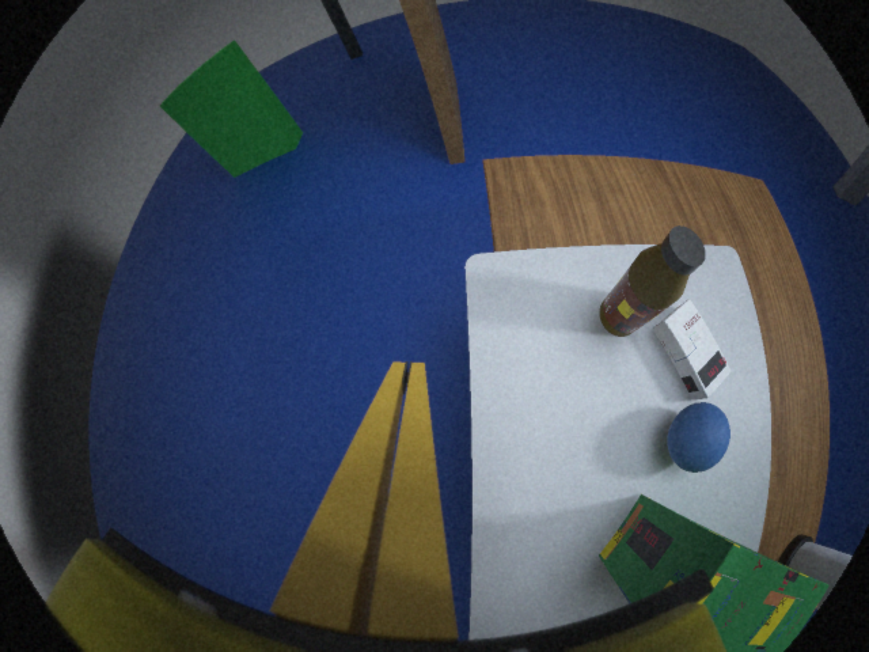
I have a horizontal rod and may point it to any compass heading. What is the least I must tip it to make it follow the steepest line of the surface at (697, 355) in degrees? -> Around 0 degrees
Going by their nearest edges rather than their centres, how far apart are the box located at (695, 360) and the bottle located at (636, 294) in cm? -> Around 1.8 cm
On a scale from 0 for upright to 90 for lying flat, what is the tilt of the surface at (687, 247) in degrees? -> Around 90 degrees
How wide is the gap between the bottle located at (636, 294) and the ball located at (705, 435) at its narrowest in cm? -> Around 9.1 cm
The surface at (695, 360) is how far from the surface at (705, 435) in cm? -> Around 7.8 cm
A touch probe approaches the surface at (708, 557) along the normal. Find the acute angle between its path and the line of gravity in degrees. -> Around 90 degrees
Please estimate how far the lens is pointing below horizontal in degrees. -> Around 69 degrees
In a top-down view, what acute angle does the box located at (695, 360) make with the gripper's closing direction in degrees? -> Around 62 degrees
